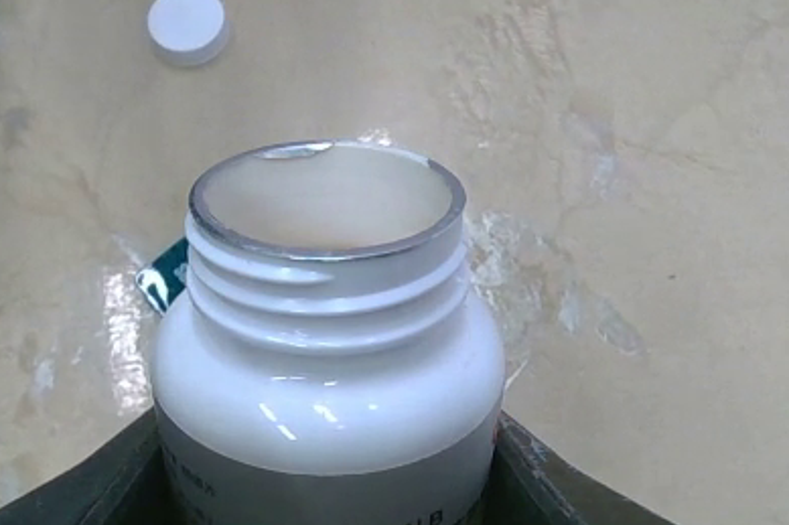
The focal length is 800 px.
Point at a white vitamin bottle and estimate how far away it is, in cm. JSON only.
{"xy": [329, 357], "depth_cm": 9.8}
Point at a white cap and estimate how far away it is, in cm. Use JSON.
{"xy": [185, 19], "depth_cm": 39.8}
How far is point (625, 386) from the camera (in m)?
0.347
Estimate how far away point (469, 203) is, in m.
0.374
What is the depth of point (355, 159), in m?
0.113
